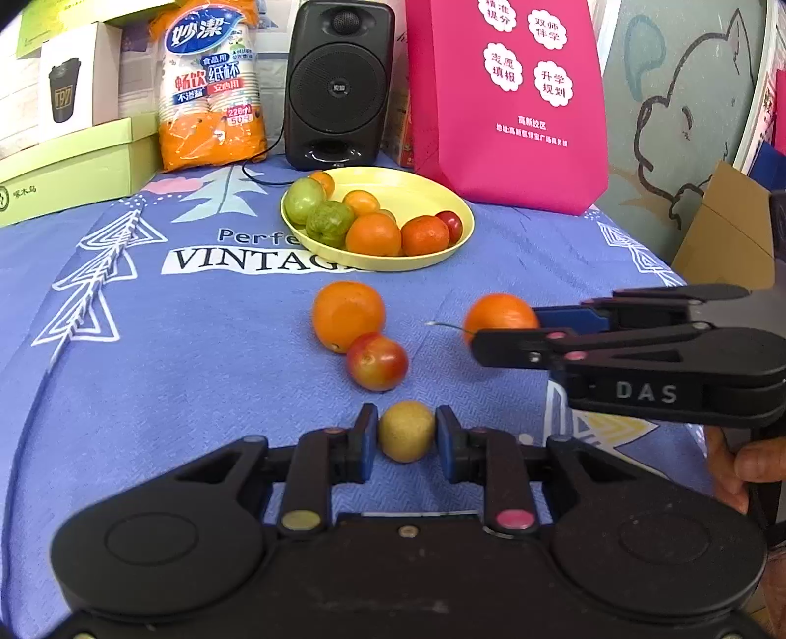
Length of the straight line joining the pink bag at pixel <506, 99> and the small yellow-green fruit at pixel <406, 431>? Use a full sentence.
The Euclidean distance from the pink bag to the small yellow-green fruit at pixel <406, 431> measures 43.3cm.
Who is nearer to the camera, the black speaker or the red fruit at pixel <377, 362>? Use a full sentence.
Looking at the black speaker and the red fruit at pixel <377, 362>, the camera sits closer to the red fruit.
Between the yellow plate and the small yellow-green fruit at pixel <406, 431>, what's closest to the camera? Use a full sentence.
Between the yellow plate and the small yellow-green fruit at pixel <406, 431>, the one more in the foreground is the small yellow-green fruit.
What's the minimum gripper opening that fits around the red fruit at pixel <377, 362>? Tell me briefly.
The red fruit at pixel <377, 362> is roughly 3.1cm across.
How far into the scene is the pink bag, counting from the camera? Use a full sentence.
In camera coordinates, the pink bag has a depth of 39.2cm.
